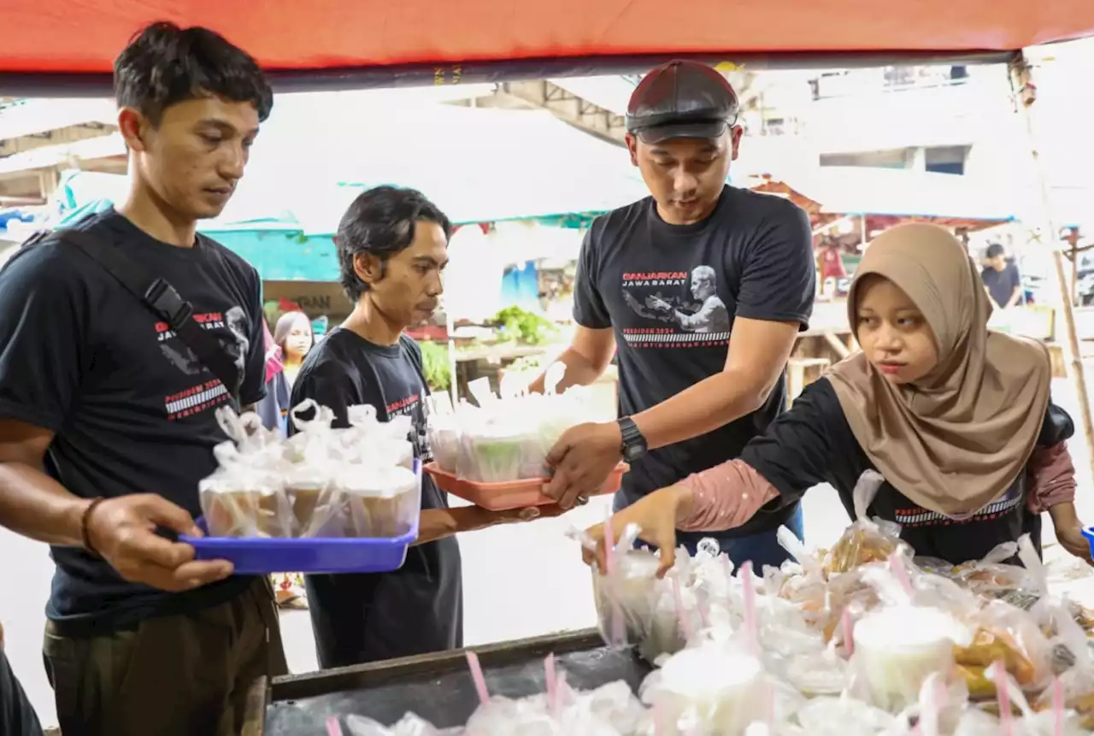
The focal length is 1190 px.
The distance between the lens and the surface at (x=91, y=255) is 1.5 m.
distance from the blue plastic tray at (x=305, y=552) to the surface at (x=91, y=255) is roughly 0.5 m
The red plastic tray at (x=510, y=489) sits 1.6 m from the camera.
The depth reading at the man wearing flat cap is 2.0 m.
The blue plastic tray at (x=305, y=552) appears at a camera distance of 1.4 m.
